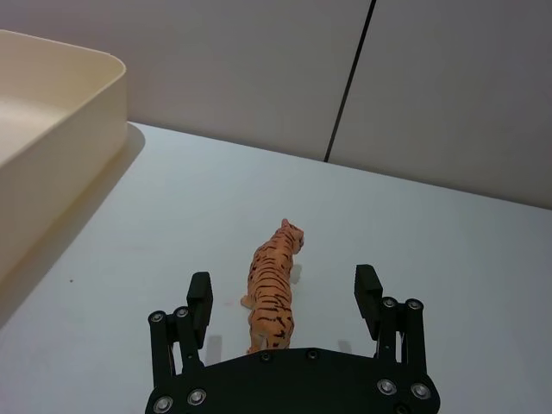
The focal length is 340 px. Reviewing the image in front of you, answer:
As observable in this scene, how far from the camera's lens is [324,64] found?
1.158 feet

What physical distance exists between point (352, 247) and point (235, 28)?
24.3 centimetres

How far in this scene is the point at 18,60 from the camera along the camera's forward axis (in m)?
0.328

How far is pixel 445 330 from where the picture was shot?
0.250 metres

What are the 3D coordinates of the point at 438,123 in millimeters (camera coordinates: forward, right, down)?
(390, 186, -96)

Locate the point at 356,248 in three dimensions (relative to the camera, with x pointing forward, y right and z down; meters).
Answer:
(0.304, 0.071, 0.038)

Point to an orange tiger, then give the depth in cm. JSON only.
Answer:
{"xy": [271, 293], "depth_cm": 18.2}

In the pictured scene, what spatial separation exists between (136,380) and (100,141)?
193 mm

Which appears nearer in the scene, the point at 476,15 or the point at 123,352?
the point at 123,352

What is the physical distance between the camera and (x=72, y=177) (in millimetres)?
251

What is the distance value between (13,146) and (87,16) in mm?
147

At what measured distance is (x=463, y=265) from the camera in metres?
0.312

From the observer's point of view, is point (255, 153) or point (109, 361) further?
point (255, 153)

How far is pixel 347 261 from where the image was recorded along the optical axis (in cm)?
28.9

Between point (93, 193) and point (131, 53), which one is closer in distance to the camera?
point (93, 193)

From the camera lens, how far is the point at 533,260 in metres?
0.335

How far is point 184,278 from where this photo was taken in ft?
0.797

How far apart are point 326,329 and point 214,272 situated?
9.0 centimetres
